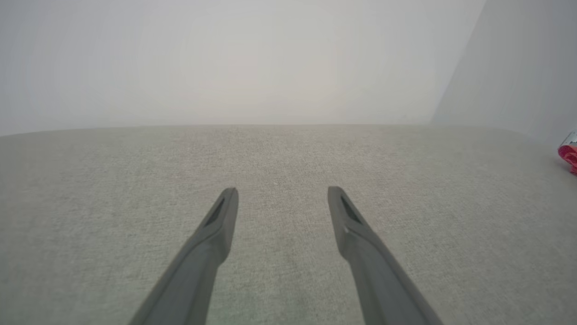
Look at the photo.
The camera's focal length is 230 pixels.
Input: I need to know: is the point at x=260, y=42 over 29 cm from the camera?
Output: yes
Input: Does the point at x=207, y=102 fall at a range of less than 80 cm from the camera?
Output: yes
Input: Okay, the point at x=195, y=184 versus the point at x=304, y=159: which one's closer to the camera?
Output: the point at x=195, y=184
